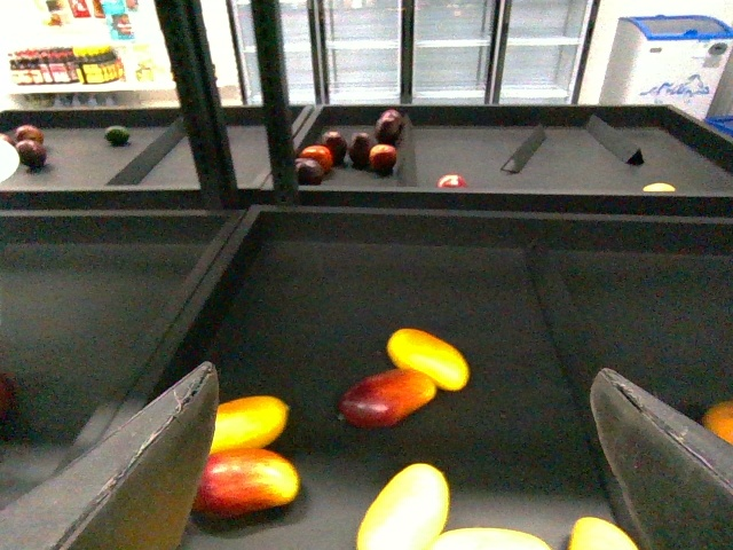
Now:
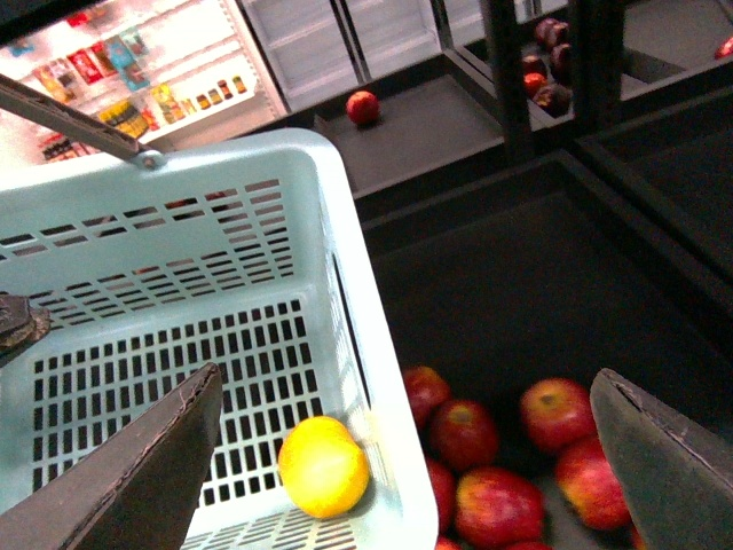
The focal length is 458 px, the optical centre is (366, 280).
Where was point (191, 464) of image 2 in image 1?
on the gripper
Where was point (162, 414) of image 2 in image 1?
on the gripper
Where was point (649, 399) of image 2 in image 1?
on the gripper
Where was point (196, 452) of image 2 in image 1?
on the gripper
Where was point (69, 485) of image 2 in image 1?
on the gripper
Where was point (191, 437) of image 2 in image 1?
on the gripper
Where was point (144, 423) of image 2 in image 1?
on the gripper
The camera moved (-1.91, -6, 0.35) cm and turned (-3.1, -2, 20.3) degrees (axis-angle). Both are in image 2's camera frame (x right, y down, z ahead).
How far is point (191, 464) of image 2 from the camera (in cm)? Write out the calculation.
Same point in image 1: it moves with the camera, so can't triangulate
Depth by eye ≈ 8.5 cm
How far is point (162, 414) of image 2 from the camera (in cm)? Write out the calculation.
Same point in image 1: it moves with the camera, so can't triangulate
Depth by eye ≈ 7.9 cm
